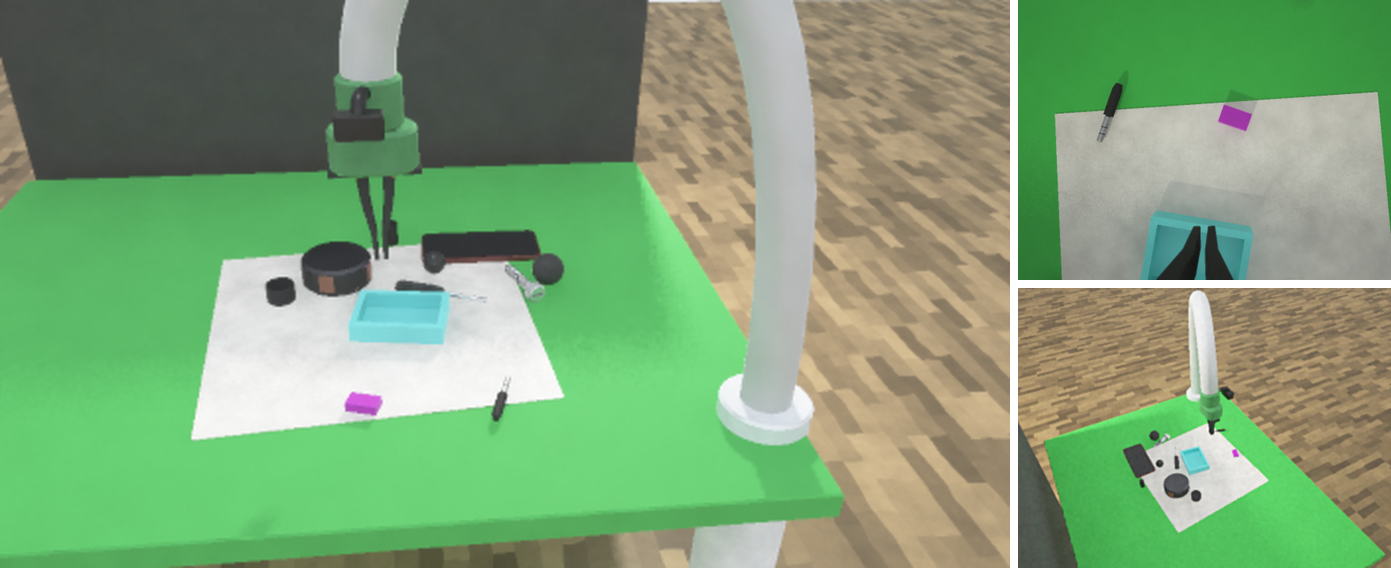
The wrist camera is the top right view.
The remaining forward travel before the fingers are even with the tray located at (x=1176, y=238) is 12 centimetres.
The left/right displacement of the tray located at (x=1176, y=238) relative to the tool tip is 4 centimetres to the left.
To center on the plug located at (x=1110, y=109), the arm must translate left.
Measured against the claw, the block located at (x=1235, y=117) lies right.
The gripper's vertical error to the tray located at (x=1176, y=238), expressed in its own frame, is 5 centimetres down.
